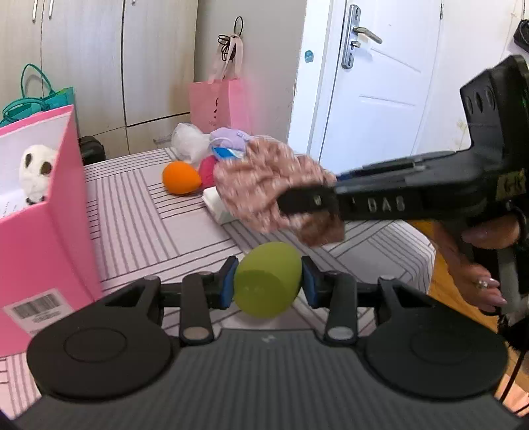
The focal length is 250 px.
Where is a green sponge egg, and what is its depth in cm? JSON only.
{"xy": [267, 278], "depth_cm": 13.0}
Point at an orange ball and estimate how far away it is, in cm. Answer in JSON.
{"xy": [181, 178], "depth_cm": 27.1}
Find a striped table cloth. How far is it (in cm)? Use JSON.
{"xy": [144, 230], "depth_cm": 23.3}
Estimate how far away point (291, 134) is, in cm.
70.0
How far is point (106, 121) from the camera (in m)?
0.84
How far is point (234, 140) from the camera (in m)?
0.32
